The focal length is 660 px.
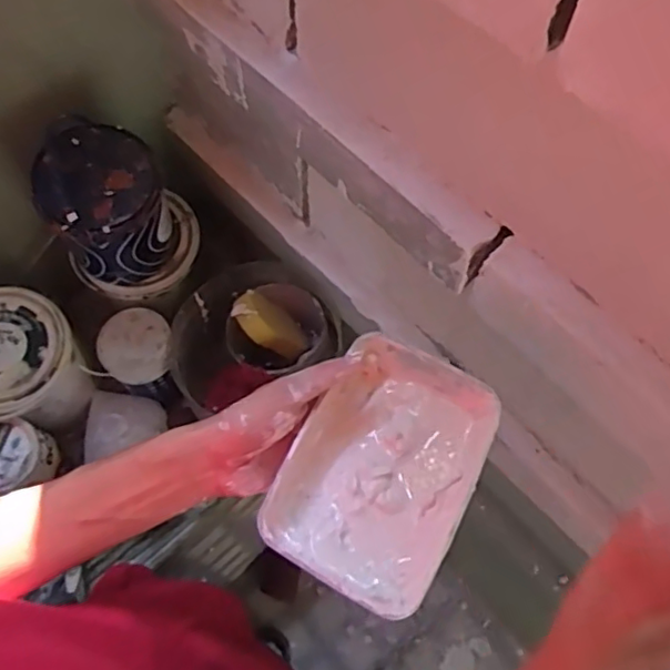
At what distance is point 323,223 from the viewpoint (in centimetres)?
89.6

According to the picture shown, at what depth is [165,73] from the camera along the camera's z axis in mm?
866

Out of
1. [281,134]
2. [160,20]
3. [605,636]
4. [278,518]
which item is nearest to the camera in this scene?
[605,636]

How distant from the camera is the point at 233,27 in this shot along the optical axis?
0.705 meters

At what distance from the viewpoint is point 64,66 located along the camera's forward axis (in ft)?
2.651

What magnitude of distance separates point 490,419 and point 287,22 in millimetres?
434

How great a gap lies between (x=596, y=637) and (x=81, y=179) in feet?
2.376

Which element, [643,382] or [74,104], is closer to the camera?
[643,382]

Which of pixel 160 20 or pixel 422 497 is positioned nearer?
pixel 422 497

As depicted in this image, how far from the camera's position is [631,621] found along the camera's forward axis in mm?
271

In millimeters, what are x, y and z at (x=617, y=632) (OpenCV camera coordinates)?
(117, 123, 274)

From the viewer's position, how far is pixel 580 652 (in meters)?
0.282

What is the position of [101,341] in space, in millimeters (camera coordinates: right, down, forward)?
(-324, 8, 919)

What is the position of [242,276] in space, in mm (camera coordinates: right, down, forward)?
(-130, -82, 931)

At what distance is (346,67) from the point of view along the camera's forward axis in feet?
2.037

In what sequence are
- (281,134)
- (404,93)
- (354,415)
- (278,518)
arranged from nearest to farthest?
(278,518)
(354,415)
(404,93)
(281,134)

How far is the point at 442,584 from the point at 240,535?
48.4 cm

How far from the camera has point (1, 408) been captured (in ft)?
2.849

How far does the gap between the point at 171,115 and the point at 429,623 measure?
111.3 cm

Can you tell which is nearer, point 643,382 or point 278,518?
point 278,518

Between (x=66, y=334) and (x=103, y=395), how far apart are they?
160 millimetres

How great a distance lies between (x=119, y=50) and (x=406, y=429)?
63.5cm

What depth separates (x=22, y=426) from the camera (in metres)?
0.899
